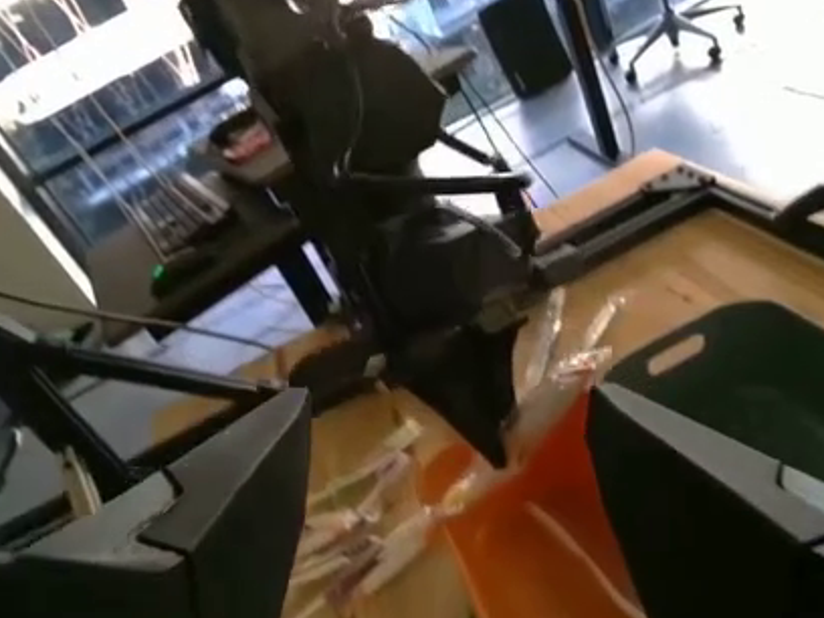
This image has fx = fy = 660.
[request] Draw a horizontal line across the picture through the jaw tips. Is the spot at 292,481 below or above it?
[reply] below
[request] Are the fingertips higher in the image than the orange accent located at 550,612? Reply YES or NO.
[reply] YES
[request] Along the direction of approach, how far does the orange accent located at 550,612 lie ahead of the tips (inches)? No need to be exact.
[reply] 9 in
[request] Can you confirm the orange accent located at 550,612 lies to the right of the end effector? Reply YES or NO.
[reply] YES
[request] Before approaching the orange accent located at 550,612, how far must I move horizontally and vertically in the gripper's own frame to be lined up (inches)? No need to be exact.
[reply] right by 3 in, then down by 11 in
